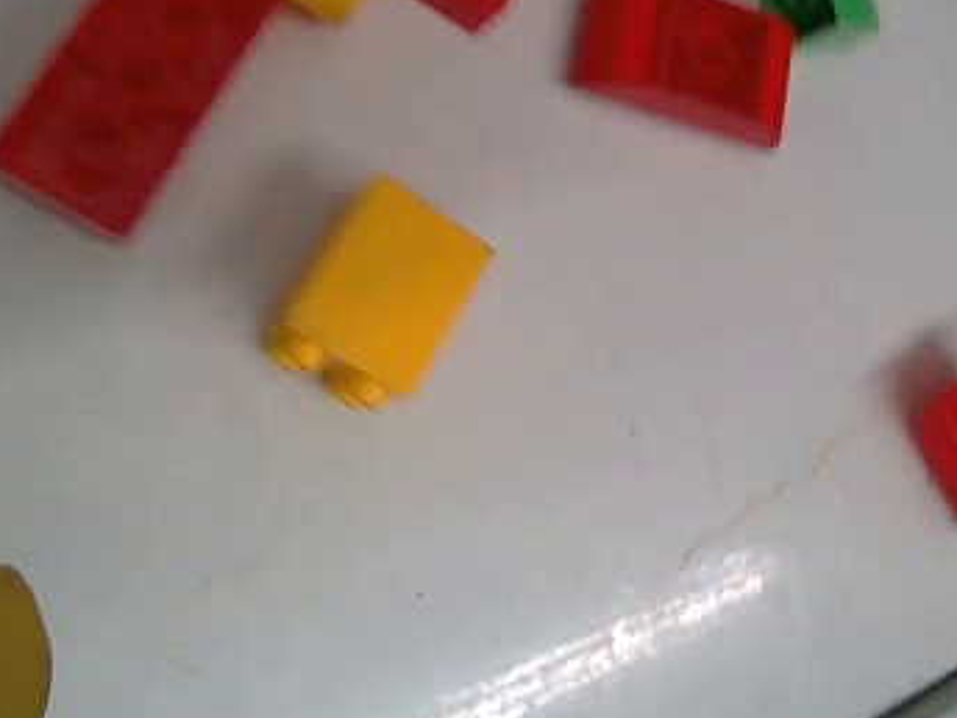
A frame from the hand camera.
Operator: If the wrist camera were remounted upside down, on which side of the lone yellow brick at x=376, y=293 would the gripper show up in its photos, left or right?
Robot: Left
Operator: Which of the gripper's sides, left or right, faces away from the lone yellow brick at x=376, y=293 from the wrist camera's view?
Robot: Right
